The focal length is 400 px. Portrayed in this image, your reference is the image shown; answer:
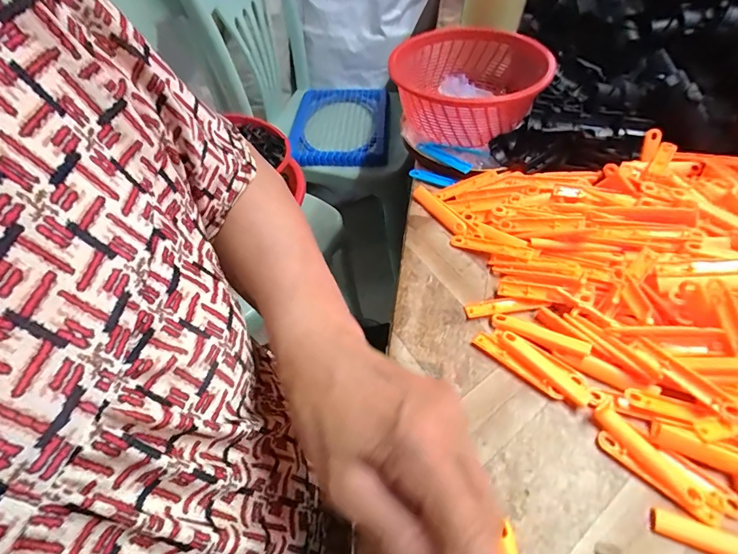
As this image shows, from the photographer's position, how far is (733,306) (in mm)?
293

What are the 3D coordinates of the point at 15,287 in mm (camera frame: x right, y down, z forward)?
(-124, 4, 140)

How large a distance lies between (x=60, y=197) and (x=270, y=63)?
3.259ft

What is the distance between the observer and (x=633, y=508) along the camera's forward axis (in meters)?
0.256

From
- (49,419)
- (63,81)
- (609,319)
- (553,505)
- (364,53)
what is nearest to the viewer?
(49,419)

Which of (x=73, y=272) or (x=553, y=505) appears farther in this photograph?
(x=553, y=505)

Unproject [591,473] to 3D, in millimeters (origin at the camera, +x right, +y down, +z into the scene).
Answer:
(149, 132, 270)

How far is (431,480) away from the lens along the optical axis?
16.4cm

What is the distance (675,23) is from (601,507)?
1.702 ft

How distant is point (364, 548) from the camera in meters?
0.246

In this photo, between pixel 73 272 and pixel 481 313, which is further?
pixel 481 313

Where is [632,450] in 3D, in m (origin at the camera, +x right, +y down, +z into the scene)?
(0.179, 0.118, 0.272)

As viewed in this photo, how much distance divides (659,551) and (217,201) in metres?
0.359

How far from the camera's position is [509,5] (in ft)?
1.832

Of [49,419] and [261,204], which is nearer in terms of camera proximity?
[49,419]

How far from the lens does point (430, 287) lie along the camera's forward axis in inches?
14.45

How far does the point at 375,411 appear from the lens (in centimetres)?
18.0

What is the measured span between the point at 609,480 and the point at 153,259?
1.009ft

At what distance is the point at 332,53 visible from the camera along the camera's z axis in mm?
1137

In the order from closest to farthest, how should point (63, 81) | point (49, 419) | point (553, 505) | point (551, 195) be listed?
point (49, 419) < point (63, 81) < point (553, 505) < point (551, 195)

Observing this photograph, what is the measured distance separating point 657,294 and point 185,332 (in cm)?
34.7

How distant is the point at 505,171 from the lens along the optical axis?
0.439 m

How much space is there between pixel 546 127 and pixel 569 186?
7.1cm
